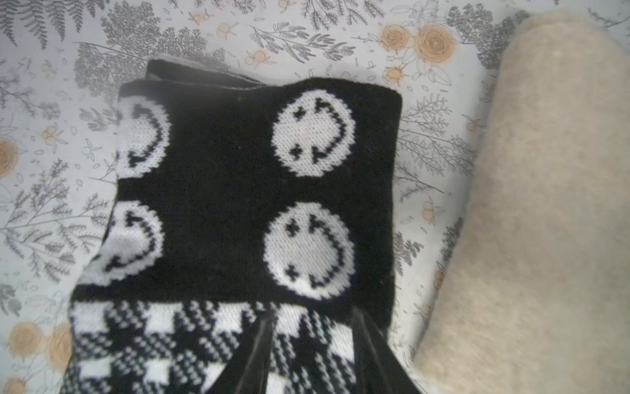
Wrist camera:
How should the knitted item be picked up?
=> Pinch a folded edge gently through all the layers and lift slowly, so that it doesn't unfold or snag.
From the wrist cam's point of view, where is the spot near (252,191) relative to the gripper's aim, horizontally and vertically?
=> 45 millimetres to the left and 18 millimetres up.
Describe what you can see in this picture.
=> A folded black and white knitted item with smiley faces and a checked pattern lies on a pale surface printed with leaves and flowers. To its right is a fuzzy beige item that looks soft. Two dark gripper fingertips show at the bottom edge.
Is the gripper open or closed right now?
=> The gripper is open, with a gap between its two dark fingers.
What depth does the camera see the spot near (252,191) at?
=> About 165 millimetres from the camera.
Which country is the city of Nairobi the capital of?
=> Nairobi is the capital of Kenya.
